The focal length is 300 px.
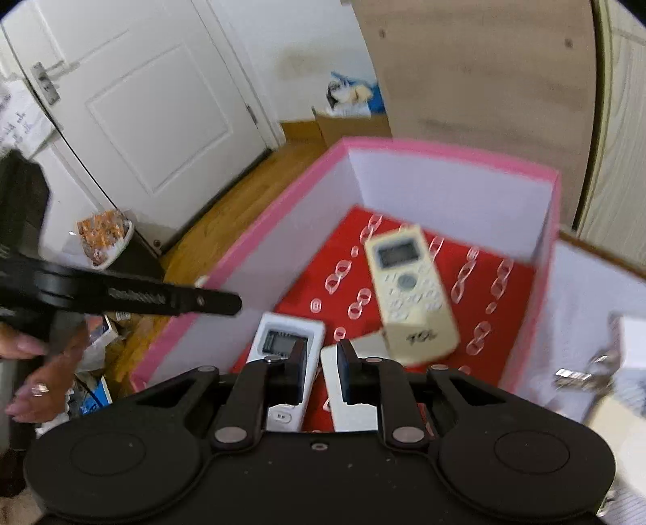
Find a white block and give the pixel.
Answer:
[634,343]

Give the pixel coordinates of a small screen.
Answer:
(285, 347)

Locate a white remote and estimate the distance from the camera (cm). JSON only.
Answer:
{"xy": [356, 417], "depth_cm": 19.1}

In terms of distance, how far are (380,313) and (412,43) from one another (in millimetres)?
506

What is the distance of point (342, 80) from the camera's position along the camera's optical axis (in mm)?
885

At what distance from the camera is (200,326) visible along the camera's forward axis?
8.73 inches

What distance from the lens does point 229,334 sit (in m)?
0.244

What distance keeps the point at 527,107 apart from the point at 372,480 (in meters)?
0.573

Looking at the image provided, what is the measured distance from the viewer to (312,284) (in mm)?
277

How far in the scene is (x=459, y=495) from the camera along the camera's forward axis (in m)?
0.038

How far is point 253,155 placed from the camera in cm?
136.5

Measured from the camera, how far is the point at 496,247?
236 mm

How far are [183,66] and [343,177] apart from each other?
3.867ft

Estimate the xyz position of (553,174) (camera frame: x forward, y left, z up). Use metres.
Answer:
(0.155, -0.167, 0.075)

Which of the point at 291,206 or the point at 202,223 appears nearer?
the point at 291,206

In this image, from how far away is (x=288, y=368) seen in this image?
0.097 m

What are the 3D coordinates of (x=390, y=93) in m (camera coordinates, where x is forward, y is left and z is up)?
(0.536, -0.153, 0.396)

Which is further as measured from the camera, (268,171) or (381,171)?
(268,171)

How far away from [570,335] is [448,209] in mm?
158

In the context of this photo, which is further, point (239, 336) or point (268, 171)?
point (268, 171)
